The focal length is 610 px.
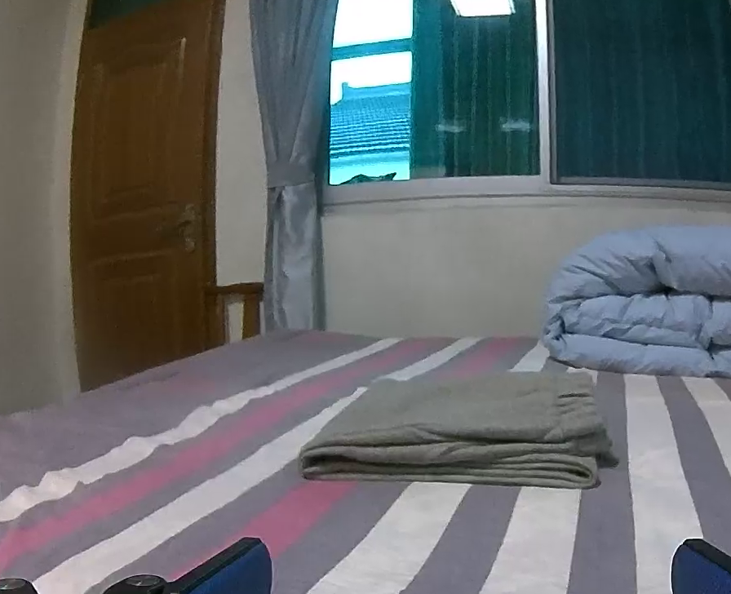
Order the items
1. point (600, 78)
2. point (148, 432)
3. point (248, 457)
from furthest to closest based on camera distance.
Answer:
point (600, 78) > point (148, 432) > point (248, 457)

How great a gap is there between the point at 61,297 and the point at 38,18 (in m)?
1.314

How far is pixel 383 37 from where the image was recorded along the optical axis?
2121mm

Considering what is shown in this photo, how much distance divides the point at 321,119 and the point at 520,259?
33.91 inches

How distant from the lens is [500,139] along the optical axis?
199.6 cm

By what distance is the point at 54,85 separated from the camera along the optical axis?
246.8cm

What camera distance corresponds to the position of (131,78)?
2370mm

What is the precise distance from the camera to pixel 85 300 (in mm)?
2544

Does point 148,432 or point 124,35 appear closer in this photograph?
point 148,432

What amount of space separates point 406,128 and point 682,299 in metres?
1.350

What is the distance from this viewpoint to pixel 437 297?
2.045 m

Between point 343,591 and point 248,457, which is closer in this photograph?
point 343,591

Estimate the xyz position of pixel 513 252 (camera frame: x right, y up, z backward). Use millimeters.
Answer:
(482, 152, -1957)

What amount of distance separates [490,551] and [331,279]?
1.814m

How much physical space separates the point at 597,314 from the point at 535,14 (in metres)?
1.387

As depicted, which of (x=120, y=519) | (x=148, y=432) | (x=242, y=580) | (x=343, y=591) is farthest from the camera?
(x=148, y=432)

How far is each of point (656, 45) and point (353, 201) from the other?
119.6cm

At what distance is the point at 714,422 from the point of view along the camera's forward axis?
2.105 feet

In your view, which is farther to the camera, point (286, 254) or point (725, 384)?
point (286, 254)

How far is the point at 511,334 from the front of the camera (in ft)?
6.454

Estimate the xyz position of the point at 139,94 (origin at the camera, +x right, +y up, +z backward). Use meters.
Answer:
(-0.979, 0.876, -2.362)

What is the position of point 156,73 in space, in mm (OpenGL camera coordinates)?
(-901, 951, -2325)

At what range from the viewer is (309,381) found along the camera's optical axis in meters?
1.062
